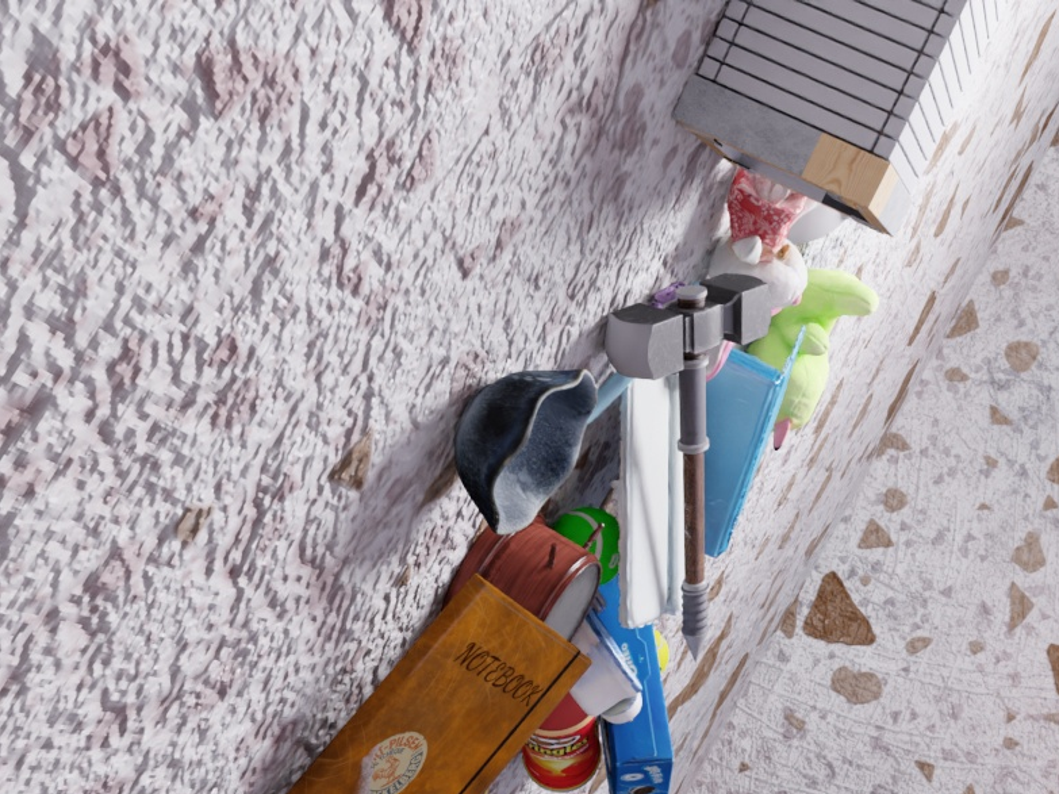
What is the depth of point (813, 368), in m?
1.243
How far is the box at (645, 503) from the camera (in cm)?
102.9
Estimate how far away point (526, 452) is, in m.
0.724
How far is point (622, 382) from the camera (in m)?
0.927
